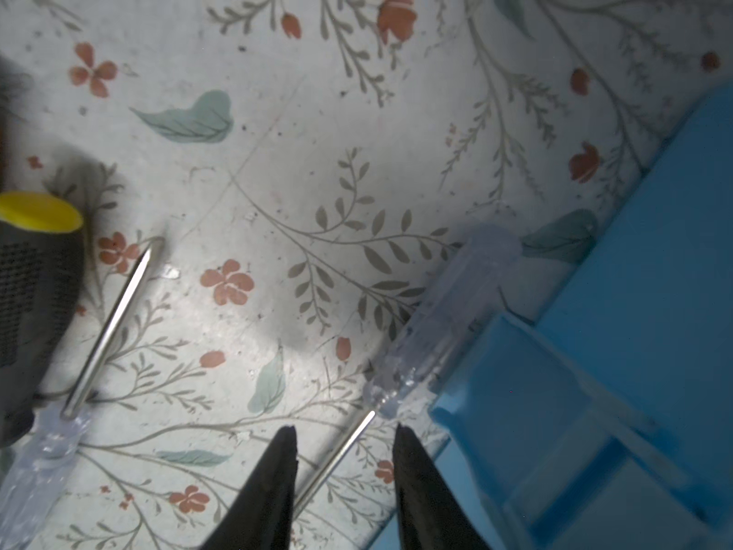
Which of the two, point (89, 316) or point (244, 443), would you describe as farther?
point (244, 443)

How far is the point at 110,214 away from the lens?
93 millimetres

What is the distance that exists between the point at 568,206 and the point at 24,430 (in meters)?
0.205

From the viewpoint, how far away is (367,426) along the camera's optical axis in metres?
0.132

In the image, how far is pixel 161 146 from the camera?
0.295 ft

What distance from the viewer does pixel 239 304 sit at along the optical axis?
4.26 inches

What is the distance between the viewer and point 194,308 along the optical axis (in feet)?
0.349

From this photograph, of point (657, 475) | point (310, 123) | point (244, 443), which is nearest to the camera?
point (657, 475)

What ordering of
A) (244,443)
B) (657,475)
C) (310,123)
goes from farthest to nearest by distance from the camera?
1. (244,443)
2. (310,123)
3. (657,475)

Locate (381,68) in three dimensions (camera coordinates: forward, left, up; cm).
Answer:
(9.3, -0.4, 5.9)

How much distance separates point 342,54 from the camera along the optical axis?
0.090 metres

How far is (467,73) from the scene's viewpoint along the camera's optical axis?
97mm

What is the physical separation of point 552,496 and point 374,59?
12.6 centimetres

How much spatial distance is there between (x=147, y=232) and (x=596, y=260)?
156 mm

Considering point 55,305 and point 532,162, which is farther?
point 532,162

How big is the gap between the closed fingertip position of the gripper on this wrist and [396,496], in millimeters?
22

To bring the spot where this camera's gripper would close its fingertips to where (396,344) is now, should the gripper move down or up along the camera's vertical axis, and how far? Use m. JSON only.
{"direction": "up", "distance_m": 0.023}

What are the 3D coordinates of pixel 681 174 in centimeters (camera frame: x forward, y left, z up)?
(10.3, -9.9, 3.0)

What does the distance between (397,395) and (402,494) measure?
4.1 centimetres

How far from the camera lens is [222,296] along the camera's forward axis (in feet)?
0.349

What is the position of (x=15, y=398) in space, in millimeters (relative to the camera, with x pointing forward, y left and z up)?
(92, 113, -37)

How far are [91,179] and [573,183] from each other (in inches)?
6.28

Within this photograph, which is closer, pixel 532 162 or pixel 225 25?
pixel 225 25

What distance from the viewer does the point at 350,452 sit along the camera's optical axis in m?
0.135

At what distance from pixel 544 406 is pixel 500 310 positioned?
3.6cm

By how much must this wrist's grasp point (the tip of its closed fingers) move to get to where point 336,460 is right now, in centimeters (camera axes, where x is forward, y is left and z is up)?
(4.0, 0.6, -2.7)

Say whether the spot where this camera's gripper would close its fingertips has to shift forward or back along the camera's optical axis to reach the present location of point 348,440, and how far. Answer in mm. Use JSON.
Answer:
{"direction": "forward", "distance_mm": 38}
